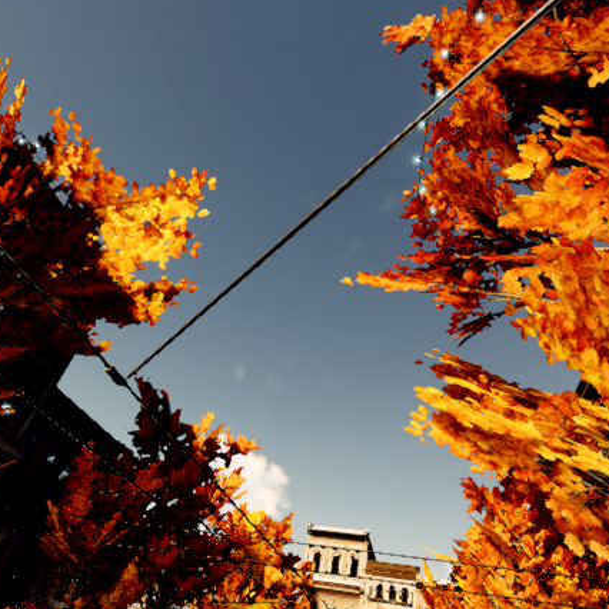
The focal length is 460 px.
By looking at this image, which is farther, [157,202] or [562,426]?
[157,202]

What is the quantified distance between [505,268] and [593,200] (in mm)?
6213

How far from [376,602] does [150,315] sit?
120 feet

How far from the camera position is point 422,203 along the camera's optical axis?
8.39 metres

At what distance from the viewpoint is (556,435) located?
14.8ft

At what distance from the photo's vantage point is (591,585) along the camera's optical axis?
34.7ft

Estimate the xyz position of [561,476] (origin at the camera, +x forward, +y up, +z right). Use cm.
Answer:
(410, -158, 236)

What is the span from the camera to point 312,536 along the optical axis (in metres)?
39.8

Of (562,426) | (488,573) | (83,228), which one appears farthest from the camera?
(488,573)

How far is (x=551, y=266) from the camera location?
9.21 ft

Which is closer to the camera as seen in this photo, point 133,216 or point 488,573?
point 133,216

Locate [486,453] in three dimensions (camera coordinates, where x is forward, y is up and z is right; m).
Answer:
(4.23, -1.40, 1.72)

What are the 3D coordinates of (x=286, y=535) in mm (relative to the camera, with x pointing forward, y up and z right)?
(23009, -11576, -847)

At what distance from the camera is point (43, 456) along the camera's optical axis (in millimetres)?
15999

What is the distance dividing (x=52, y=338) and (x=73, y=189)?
10.9ft

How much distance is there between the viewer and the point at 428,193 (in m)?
8.93

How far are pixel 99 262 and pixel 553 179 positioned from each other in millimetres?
7978

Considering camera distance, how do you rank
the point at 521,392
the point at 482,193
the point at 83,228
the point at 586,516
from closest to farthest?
the point at 586,516, the point at 521,392, the point at 482,193, the point at 83,228

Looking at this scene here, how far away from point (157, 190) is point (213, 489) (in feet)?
44.0

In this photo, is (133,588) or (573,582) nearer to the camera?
(573,582)

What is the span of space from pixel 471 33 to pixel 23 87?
24.0 feet

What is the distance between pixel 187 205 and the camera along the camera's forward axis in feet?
26.9

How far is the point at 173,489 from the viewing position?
46.9 feet
